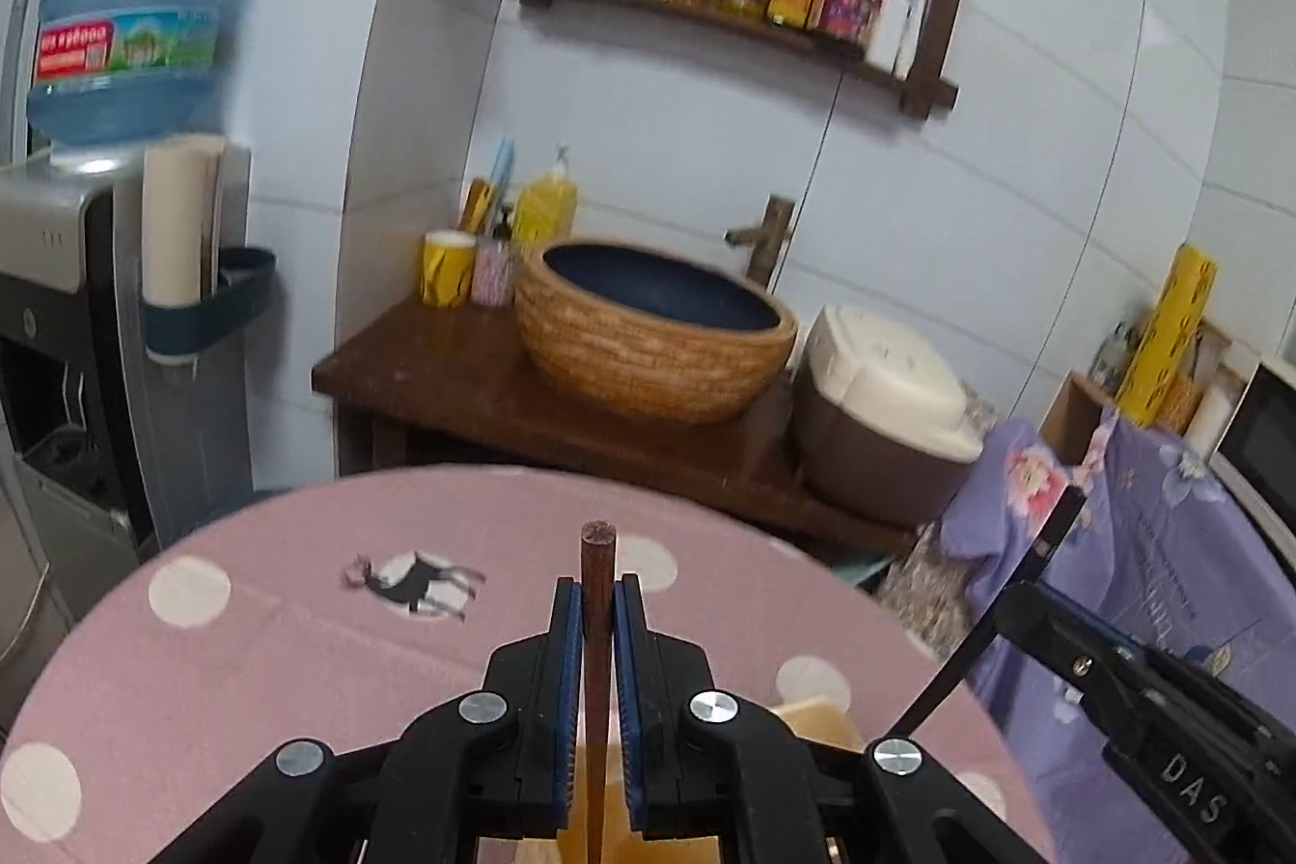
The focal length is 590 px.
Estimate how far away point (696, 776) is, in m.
0.069
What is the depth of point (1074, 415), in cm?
93.4
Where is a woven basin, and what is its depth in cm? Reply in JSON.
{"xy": [647, 333], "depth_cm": 62.9}
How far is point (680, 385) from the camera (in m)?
0.665
